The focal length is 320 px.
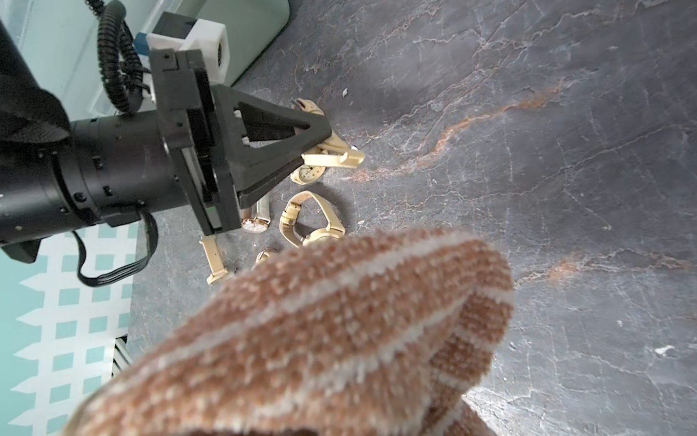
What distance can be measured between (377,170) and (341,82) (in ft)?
0.309

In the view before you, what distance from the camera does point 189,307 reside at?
478mm

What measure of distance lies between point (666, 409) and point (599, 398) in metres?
0.027

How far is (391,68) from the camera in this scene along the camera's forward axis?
283mm

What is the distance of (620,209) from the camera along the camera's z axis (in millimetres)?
184

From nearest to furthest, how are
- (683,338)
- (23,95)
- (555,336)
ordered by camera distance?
(23,95), (683,338), (555,336)

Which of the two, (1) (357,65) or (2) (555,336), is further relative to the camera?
(1) (357,65)

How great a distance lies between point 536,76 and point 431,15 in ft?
0.321

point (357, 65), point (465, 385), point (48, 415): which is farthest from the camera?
point (48, 415)

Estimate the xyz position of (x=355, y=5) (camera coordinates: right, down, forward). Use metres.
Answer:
(0.006, -0.185, 0.312)

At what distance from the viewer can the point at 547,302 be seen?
201 millimetres

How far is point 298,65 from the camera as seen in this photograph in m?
0.356

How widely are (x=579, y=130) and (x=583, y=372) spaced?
0.133m

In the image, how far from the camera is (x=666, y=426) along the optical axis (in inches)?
6.53

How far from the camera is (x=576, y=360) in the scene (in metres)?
0.190

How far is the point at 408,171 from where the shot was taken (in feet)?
0.874

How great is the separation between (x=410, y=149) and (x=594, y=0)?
5.31 inches

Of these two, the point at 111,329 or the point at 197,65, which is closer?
the point at 197,65

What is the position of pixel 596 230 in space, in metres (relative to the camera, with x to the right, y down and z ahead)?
(0.143, 0.007, 0.190)

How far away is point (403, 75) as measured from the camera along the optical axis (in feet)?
0.904

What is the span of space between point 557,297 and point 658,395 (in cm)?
6.1

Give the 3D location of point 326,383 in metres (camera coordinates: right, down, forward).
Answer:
(-0.004, 0.025, 0.051)
